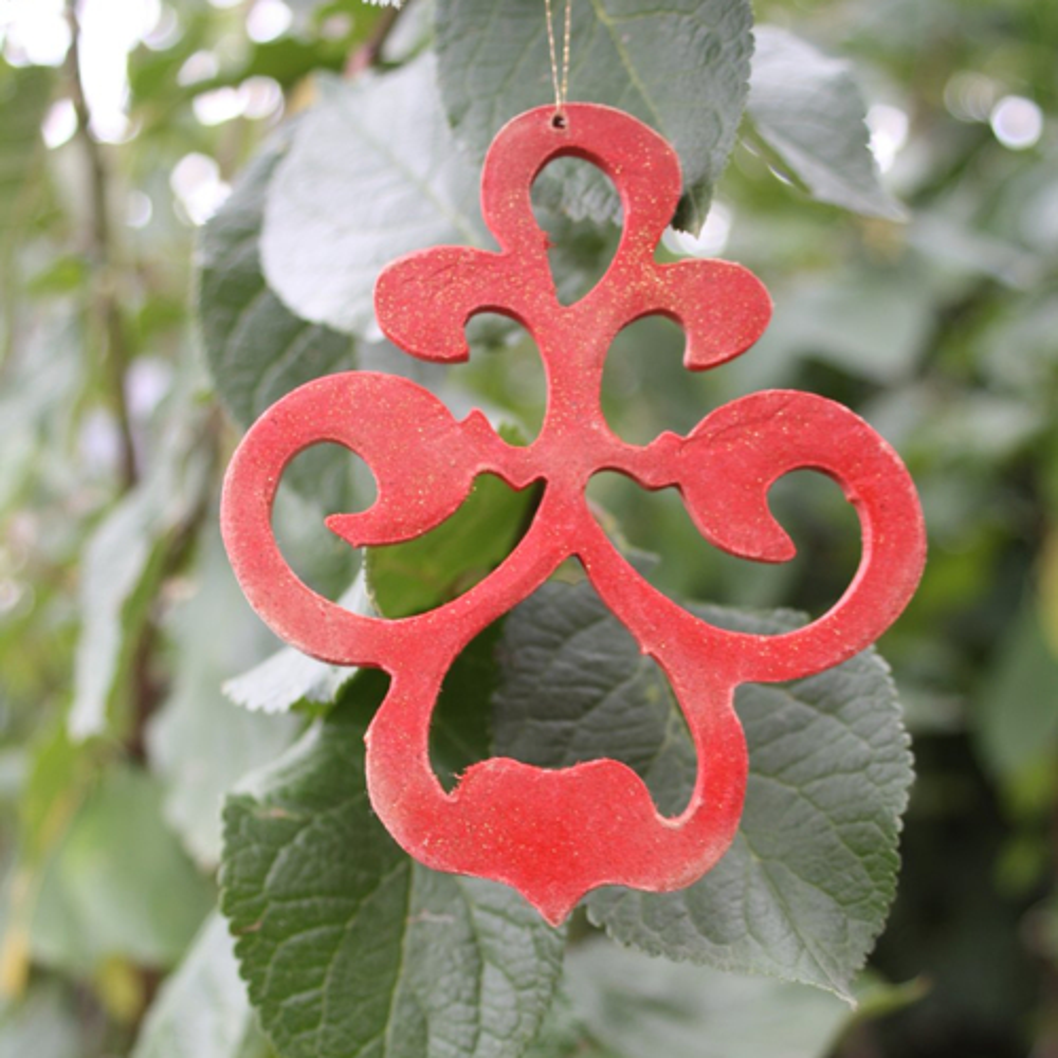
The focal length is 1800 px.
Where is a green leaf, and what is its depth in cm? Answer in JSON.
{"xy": [790, 803], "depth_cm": 25.0}
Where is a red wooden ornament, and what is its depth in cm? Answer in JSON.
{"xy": [566, 453], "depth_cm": 23.2}
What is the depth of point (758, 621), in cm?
27.4
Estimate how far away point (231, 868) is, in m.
0.25
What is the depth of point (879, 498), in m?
0.23
